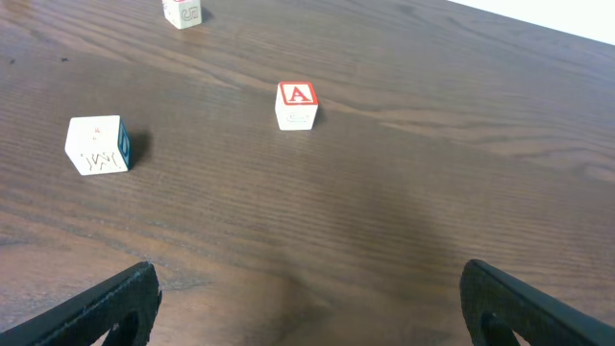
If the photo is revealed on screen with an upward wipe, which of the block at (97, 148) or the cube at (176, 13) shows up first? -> The block
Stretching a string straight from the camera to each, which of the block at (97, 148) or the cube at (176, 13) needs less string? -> The block
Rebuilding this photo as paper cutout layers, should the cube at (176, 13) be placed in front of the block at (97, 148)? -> No
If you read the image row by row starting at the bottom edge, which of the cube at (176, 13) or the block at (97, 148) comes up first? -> The block
